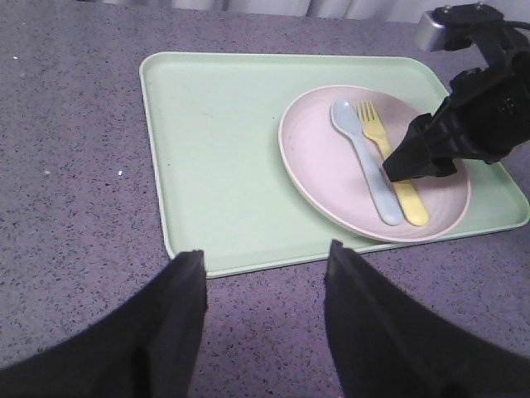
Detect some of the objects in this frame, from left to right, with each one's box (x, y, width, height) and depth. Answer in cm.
1. light green tray: [140, 52, 389, 226], 36.9 cm
2. pink plate: [278, 85, 192, 157], 41.1 cm
3. light blue spoon: [330, 98, 74, 128], 44.6 cm
4. yellow fork: [357, 101, 72, 125], 38.5 cm

